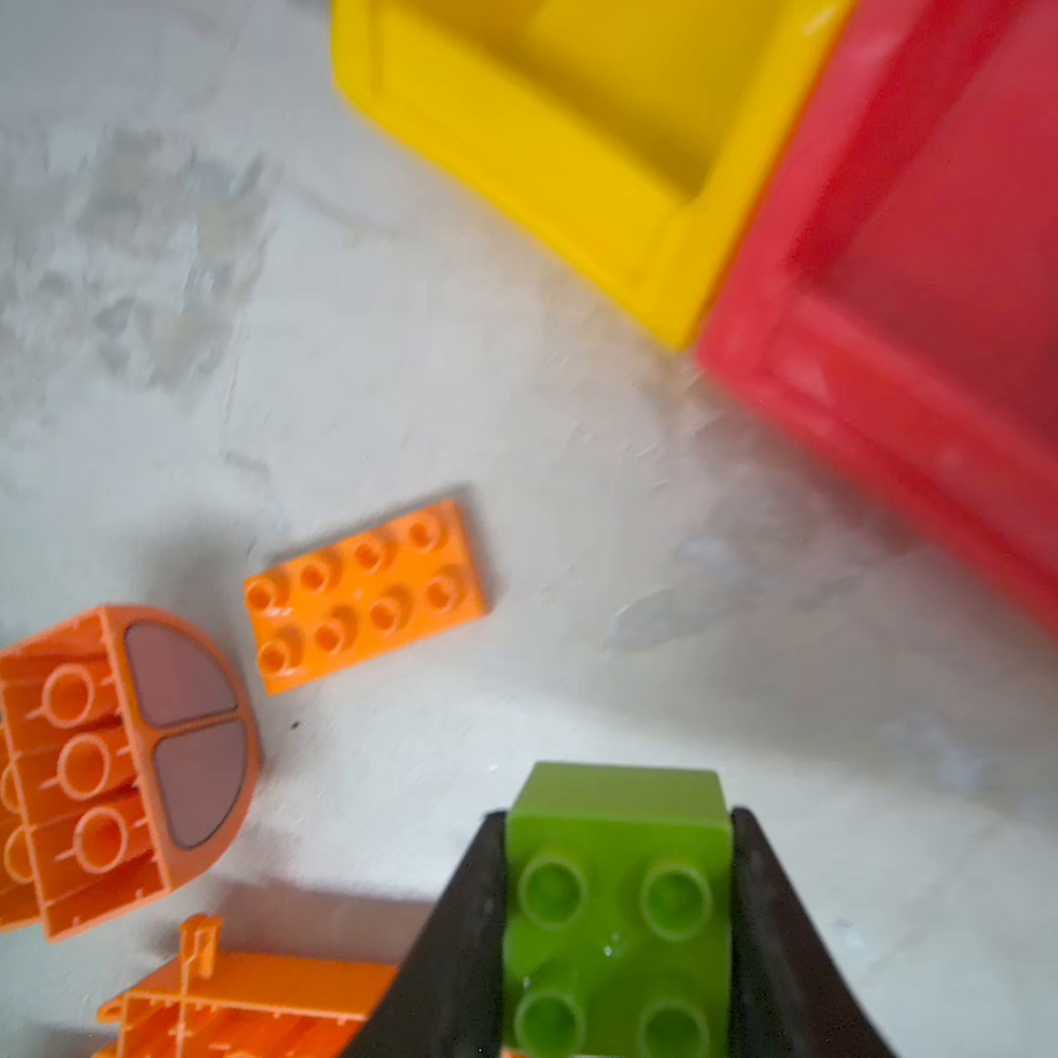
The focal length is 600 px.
Q1. Is the orange brick at (380, 589) under 2 cm across? True or false?
A1. False

Q2. Which horizontal direction does the small square lime green lego at (615, 953) take toward the orange brick at (380, 589) in this image, right or left?
A2. left

Q3. When the small square lime green lego at (615, 953) is moved over to the orange brick at (380, 589), does it end up farther from the camera or closer to it?
A3. farther

Q4. For moving the orange brick at (380, 589) to the small square lime green lego at (615, 953), state the direction in the image: up or down.
A4. down

Q5. With respect to the yellow container at (527, 112), what is the relative position of the orange brick at (380, 589) along the camera's left/right, up/down and forward/back axes? Use centimeters. Use signs: + is left and up and forward.
A5. +4.4, -10.5, +2.6

